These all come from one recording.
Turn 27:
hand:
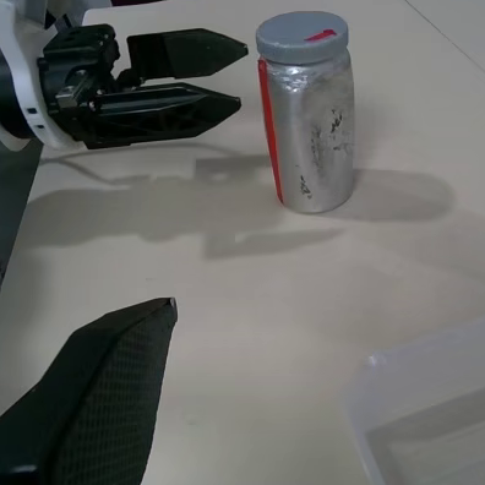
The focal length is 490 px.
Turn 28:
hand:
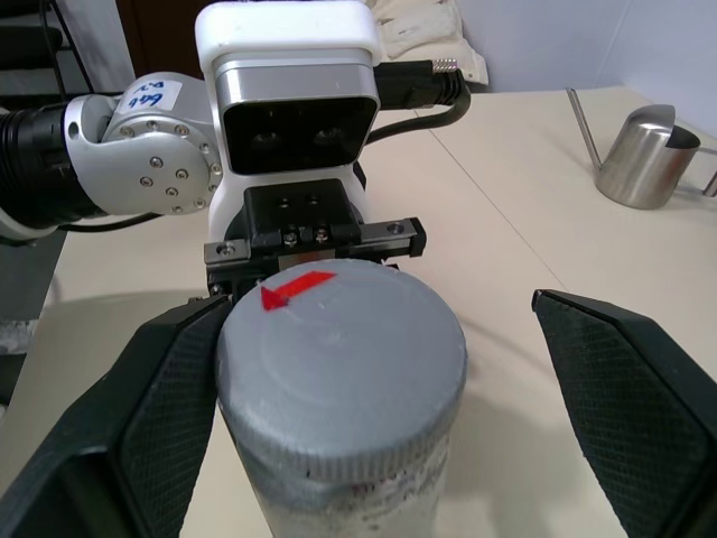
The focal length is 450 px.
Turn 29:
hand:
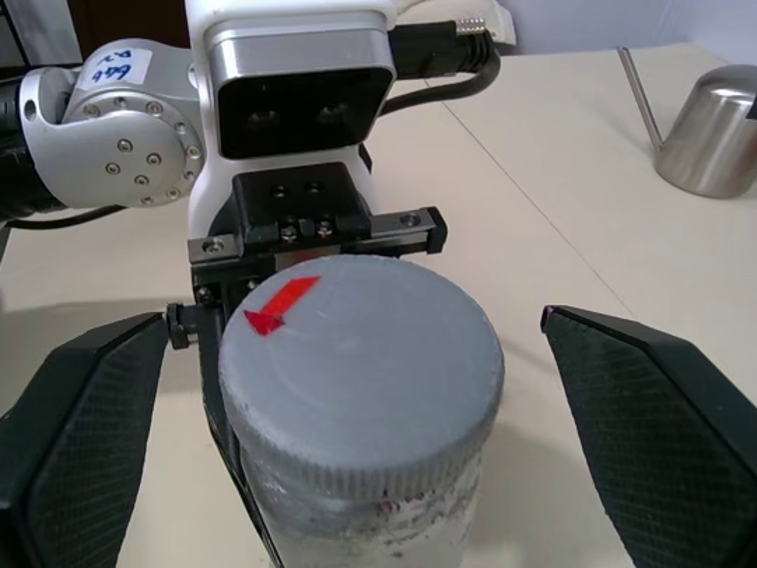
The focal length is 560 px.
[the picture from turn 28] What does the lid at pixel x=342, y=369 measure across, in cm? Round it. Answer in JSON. {"answer_cm": 5}
